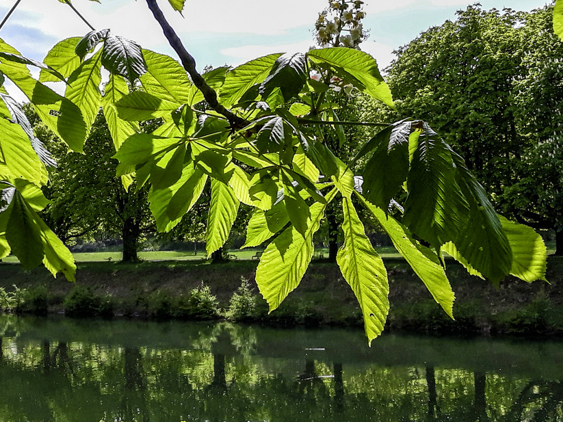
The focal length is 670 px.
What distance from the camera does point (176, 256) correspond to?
2300 cm

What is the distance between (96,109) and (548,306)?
16.2 m

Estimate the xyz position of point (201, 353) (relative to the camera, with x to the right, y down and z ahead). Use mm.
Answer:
(-1834, 3186, 15093)

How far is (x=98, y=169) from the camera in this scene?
46.2 ft

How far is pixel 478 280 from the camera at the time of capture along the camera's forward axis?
57.1 feet

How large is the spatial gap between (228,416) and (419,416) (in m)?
2.91

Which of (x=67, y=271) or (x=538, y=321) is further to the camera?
(x=538, y=321)

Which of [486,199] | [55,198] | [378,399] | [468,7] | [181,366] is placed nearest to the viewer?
[486,199]

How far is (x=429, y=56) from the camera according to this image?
20567mm

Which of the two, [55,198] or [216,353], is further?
[216,353]

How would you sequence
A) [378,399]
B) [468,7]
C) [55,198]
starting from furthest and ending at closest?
[468,7], [378,399], [55,198]

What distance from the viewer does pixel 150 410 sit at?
10986 mm

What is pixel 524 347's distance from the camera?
14944 millimetres

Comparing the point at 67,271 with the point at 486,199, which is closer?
the point at 486,199

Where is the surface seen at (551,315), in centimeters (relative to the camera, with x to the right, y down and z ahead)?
(574, 224, 1572)

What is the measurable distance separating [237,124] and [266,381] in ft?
39.8

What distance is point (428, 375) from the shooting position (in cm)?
1317

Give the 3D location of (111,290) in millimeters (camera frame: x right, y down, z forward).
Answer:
(-5295, 2470, 20441)

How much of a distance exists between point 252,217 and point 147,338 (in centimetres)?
1630

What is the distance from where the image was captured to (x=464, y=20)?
66.5 feet

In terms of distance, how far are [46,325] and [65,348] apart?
3.76 m

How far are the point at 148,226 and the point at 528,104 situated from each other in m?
11.1

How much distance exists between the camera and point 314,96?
3.48 feet
